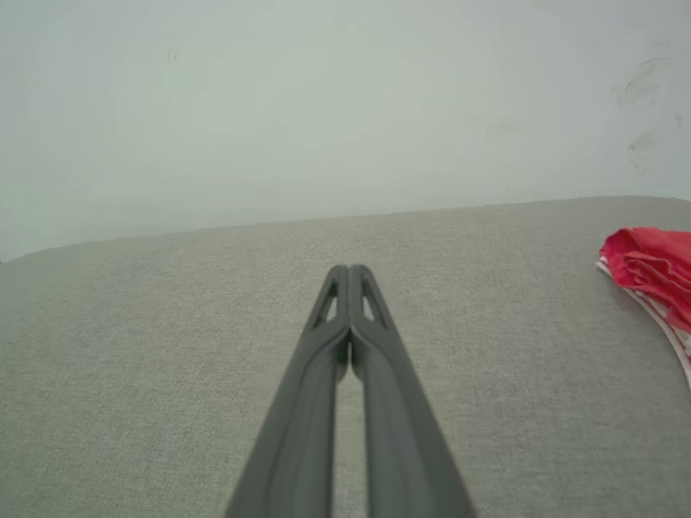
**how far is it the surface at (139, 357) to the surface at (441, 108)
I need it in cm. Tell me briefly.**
Straight-line distance, the surface at (139, 357) to the surface at (441, 108): 53.5 cm.

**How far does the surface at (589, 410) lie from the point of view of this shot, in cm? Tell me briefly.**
Along the camera's viewing axis, the surface at (589, 410) is 20.2 cm out.

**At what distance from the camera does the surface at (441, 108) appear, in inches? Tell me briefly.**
In this image, the depth of the surface at (441, 108) is roughly 22.2 in.

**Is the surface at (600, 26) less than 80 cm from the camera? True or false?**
True

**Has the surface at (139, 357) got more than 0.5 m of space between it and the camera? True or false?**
False

